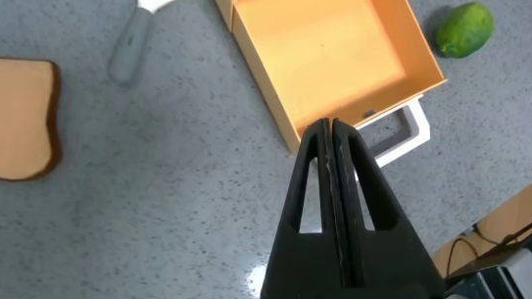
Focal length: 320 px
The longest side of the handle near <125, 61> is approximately 85 millimetres.
